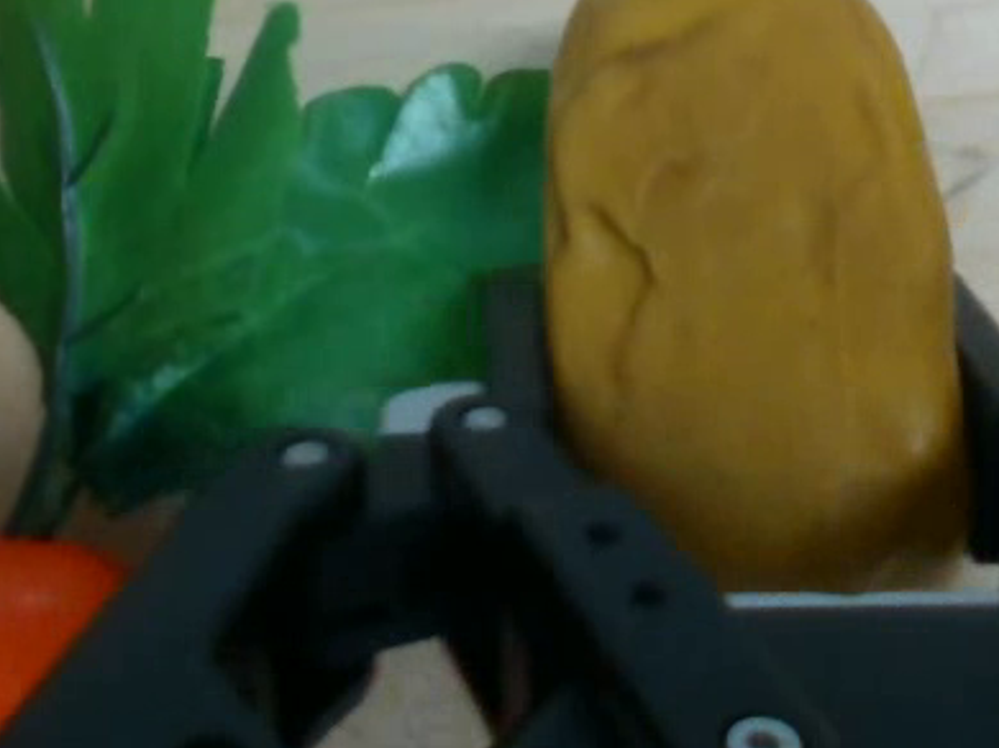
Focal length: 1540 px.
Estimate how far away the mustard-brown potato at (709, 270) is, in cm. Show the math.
Actual span: about 4.3 cm
Edges: (547, 283), (951, 253)
Span in the image = sqrt((951 - 547)^2 + (283 - 253)^2) = 405 px
Distance from the camera = focal length * actual span / span in the image = 1540 * 4.3 / 405 = 16.4 cm
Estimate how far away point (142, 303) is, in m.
0.20
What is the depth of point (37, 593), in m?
0.18
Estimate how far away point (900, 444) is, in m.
0.16
